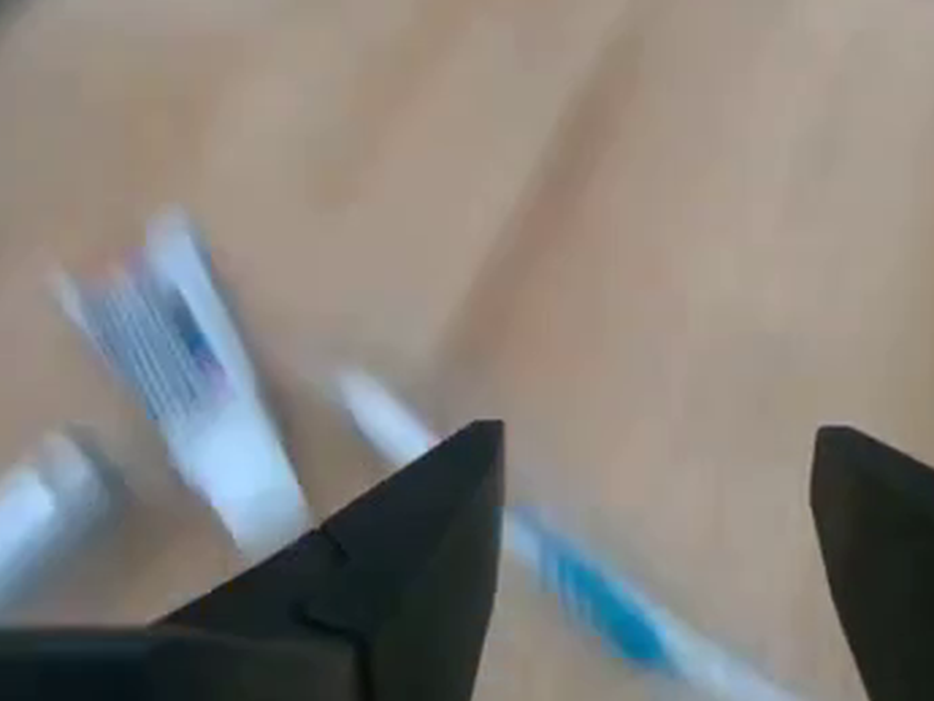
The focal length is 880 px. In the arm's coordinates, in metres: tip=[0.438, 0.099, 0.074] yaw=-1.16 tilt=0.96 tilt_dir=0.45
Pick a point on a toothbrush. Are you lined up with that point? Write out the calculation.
Toothbrush: pixel (651, 640)
Going straight down, the gripper lands at: (671, 623)
Offset right in the image: about -0.005 m
Offset up in the image: about -0.003 m
Image right, in the arm's axes = (cos(yaw), sin(yaw)) = (cos(-1.16), sin(-1.16)) = (0.399, -0.917)
Image up, in the arm's axes = (-sin(yaw), cos(yaw)) = (0.917, 0.399)
Move = offset right * image right + offset up * image up = -0.005 * (0.399, -0.917) + (-0.003) * (0.917, 0.399) = (-0.005, 0.003) m
Goal = tip + move = (0.438, 0.099) + (-0.005, 0.003) = (0.433, 0.102) m
Length of the move = sqrt((-0.005)^2 + 0.003^2) = 0.006 m
Lined up (within 0.02 m)? 0.006 < 0.02, so yes
